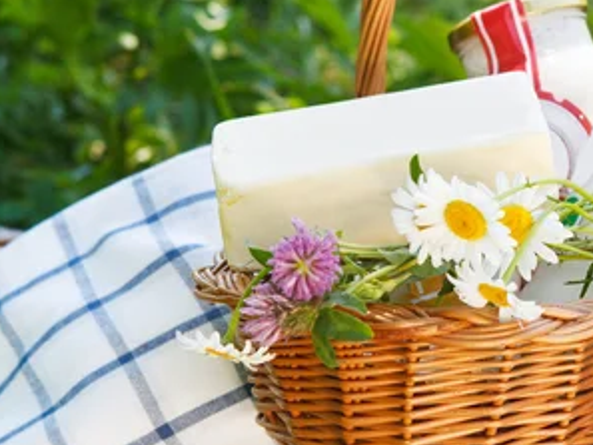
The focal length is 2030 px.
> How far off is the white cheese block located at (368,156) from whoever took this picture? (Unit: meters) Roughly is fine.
~0.66 m
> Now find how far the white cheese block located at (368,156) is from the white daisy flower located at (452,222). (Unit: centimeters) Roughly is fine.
~5 cm
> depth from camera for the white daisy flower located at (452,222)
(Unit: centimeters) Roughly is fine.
~62 cm
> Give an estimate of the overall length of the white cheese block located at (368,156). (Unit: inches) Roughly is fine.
~4 in
